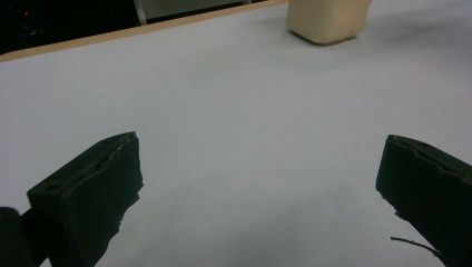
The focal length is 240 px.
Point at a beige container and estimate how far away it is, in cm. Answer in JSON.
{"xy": [326, 20], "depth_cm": 28.4}
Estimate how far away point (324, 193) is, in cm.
15.5
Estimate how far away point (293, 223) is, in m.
0.14
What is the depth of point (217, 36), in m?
0.35
